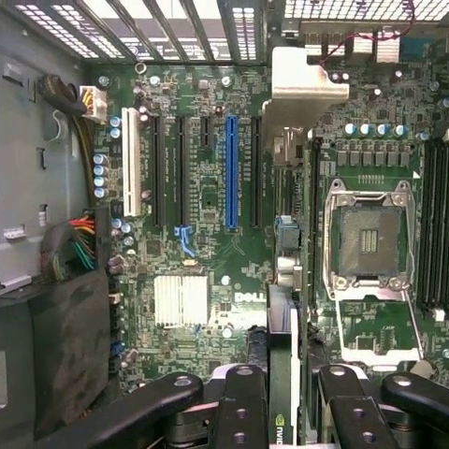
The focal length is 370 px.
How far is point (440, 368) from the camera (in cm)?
32.4
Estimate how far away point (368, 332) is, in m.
0.322
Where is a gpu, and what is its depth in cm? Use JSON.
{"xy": [284, 338], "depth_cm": 13.0}
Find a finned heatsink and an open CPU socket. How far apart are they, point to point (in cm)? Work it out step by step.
Finned heatsink: at (181, 299), depth: about 31.2 cm
Open CPU socket: at (369, 238), depth: about 31.1 cm
Gap in the image plane: about 16.8 cm
Depth gap = 31.2 - 31.1 = 0.1 cm
Distance = sqrt(gap in the image plane^2 + depth gap^2) = sqrt(16.8^2 + 0.1^2) = 16.8 cm
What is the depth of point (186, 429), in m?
0.093
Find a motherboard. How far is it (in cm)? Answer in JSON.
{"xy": [202, 253], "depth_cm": 31.3}
